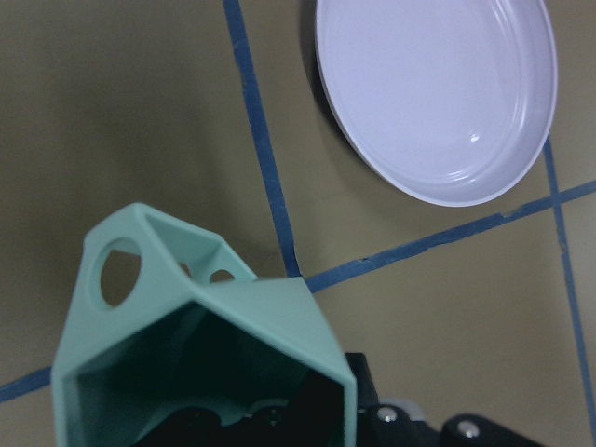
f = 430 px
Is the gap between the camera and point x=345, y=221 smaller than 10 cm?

no

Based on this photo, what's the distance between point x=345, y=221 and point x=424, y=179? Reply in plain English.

Around 6.0 cm.

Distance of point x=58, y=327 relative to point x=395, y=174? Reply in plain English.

Somewhere around 20.5 cm.

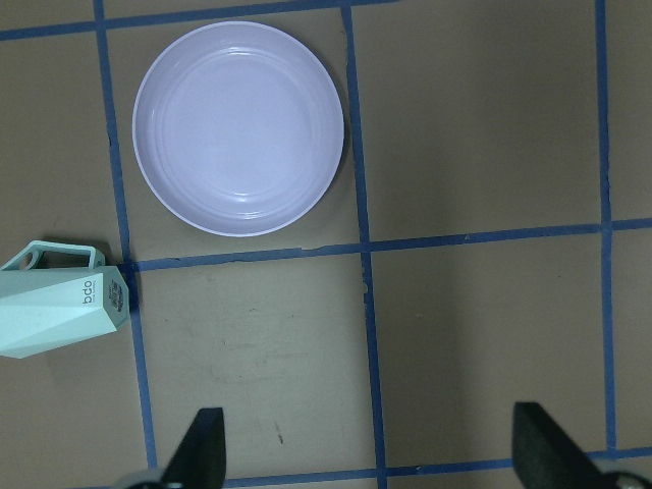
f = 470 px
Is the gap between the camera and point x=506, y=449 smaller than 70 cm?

yes

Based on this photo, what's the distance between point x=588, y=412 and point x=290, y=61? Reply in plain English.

Around 46.4 cm.

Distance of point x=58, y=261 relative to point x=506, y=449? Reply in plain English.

Somewhere around 50.5 cm.

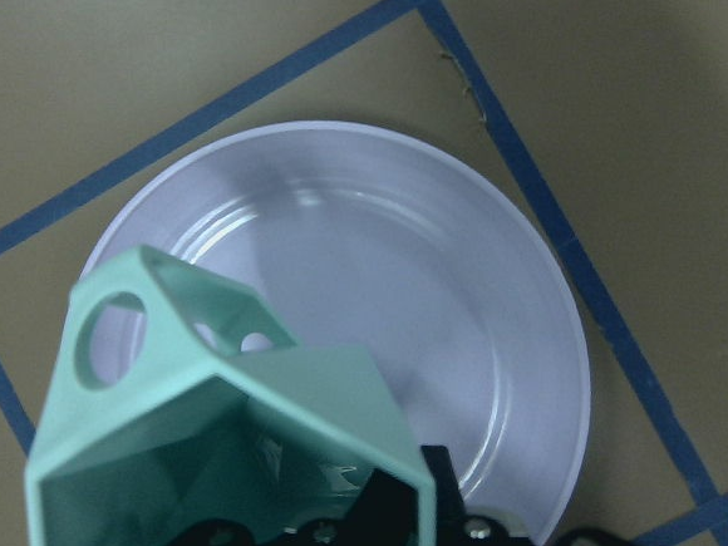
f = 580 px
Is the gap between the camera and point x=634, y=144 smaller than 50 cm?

yes

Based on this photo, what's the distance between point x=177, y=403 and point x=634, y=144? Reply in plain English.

Around 19.3 cm.

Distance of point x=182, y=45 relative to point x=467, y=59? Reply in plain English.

Somewhere around 11.8 cm.

